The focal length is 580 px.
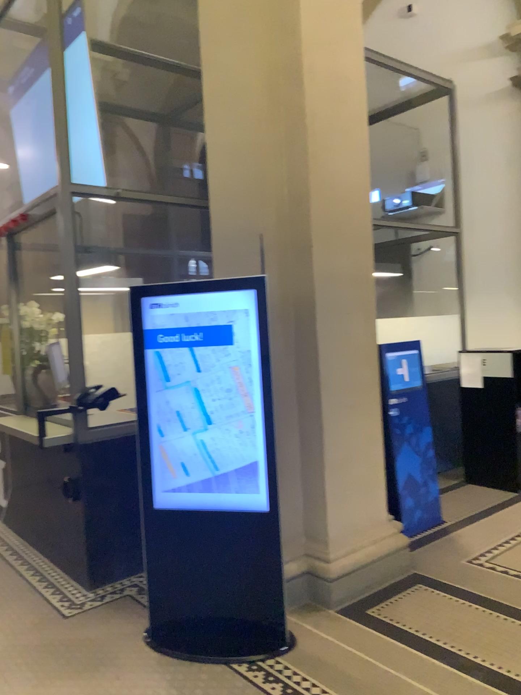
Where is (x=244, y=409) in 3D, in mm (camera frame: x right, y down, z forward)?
(-75, 349, 2885)

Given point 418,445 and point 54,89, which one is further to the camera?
point 418,445

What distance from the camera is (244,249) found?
11.3 feet

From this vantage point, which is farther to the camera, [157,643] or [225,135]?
[225,135]

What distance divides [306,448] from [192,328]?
991 millimetres

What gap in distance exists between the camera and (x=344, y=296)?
346 cm

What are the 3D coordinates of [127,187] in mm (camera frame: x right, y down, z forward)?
(-941, -1089, 4137)

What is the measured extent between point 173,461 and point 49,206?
2.06 metres

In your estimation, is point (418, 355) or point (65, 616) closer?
point (65, 616)

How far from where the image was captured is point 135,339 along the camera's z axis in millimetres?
3104

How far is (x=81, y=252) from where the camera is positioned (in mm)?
3682

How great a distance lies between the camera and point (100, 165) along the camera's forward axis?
3826mm

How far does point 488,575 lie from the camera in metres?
3.46

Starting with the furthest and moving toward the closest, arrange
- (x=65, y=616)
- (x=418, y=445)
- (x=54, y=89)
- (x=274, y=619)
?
(x=418, y=445)
(x=54, y=89)
(x=65, y=616)
(x=274, y=619)

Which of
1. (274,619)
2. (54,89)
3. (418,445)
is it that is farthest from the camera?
(418,445)

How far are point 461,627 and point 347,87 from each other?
9.68 ft

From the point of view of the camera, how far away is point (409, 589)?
3.30 m

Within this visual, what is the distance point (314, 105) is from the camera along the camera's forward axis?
3.28 m

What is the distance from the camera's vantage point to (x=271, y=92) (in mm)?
3367

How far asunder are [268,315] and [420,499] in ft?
6.37

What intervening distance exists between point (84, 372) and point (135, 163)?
1.58 metres

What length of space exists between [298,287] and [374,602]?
1781 millimetres

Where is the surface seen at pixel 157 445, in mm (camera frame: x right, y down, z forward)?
(-529, 547, 3008)
